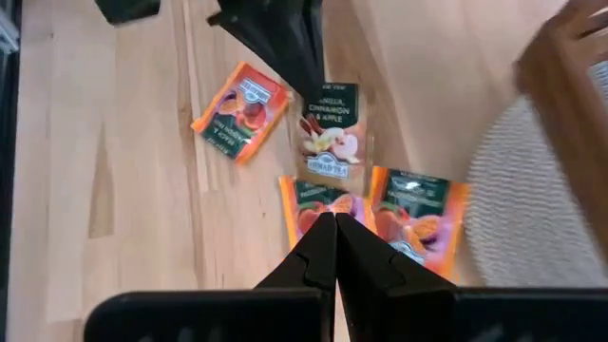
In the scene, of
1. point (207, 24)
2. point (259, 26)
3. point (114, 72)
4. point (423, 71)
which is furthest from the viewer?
point (114, 72)

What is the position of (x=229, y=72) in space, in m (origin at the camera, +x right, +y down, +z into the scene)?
(-0.073, -0.090, 0.282)

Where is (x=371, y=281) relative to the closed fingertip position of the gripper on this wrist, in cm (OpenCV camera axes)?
(0.2, 0.4, -4.6)

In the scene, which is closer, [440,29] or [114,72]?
[440,29]

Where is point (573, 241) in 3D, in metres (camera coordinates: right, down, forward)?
(0.158, 0.042, 0.183)

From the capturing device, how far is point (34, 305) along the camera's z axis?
0.29 metres

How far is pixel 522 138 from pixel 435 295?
207mm

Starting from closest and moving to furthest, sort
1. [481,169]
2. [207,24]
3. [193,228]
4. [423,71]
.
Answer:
[481,169] → [423,71] → [193,228] → [207,24]

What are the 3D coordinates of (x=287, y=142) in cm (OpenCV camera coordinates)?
(-1.8, -2.4, 25.3)

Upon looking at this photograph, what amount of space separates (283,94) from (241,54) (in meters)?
0.06

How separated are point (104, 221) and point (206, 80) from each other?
0.17 m

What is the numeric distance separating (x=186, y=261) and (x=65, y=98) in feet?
0.79

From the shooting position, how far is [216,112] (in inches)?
10.83

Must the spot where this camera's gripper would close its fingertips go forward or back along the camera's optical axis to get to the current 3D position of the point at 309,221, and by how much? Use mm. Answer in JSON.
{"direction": "forward", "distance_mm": 123}

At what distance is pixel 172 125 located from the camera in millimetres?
288

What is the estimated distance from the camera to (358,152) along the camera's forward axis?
0.771 feet

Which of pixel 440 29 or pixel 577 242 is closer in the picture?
pixel 577 242

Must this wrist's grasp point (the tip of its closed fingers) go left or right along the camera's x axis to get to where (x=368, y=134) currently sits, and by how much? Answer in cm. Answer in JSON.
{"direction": "right", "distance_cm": 3.4}

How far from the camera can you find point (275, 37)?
18.3 centimetres

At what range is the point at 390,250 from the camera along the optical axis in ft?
0.24

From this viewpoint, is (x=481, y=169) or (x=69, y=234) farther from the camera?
(x=69, y=234)

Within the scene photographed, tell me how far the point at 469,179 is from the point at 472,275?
6.3 cm

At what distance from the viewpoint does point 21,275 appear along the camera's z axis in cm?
30.6

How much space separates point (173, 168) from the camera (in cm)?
28.0

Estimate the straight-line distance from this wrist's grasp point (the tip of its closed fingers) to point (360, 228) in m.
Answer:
0.02

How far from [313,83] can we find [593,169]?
16.6 centimetres

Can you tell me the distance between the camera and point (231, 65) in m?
0.28
